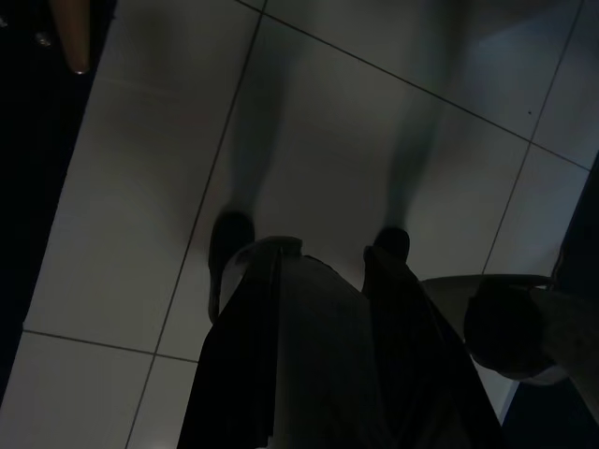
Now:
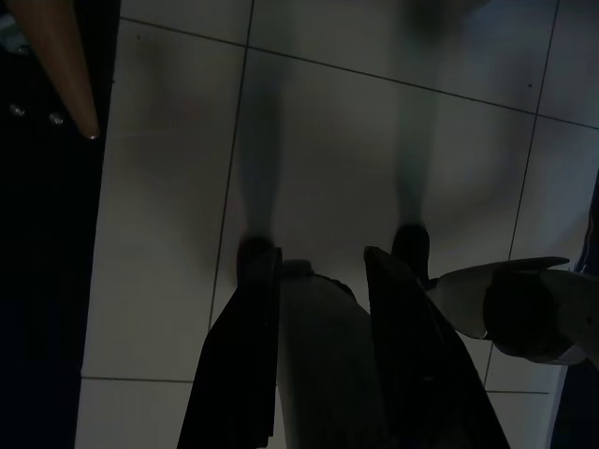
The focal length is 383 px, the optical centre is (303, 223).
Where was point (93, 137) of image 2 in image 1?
[80, 73]
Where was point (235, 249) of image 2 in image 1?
[213, 221]
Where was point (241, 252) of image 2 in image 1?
[219, 224]
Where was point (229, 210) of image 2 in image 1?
[215, 180]
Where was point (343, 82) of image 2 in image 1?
[354, 71]
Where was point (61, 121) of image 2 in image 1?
[48, 43]
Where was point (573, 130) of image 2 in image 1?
[561, 164]
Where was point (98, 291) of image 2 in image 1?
[58, 240]
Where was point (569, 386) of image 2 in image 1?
[513, 411]
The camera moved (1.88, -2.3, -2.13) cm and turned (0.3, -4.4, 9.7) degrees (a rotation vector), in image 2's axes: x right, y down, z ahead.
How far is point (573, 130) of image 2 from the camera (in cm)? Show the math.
Match in image 1: (561, 164)
Lens distortion: small
Without the rotation = (561, 164) rotated by (-0.3, 4.4, -9.7) degrees = (591, 115)
Parallax in x = 591 − 573 = 18 px
Pixels from centre = 591 − 303 = 288 px
Depth = (focal length × move right − pixels from centre × move ahead) / parallax = (383 × 1.88 − 288 × (-2.13)) / 18 = (720.04 − (-613.44)) / 18 = 1333.48 / 18 = 74.1 cm
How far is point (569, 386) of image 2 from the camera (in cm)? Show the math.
Match in image 1: (513, 411)
Lens distortion: small
Without the rotation = (513, 411) rotated by (-0.3, 4.4, -9.7) degrees = (585, 380)
Parallax in x = 585 − 569 = 16 px
Pixels from centre = 585 − 303 = 282 px
Depth = (focal length × move right − pixels from centre × move ahead) / parallax = (383 × 1.88 − 282 × (-2.13)) / 16 = (720.04 − (-600.66)) / 16 = 1320.7 / 16 = 82.5 cm
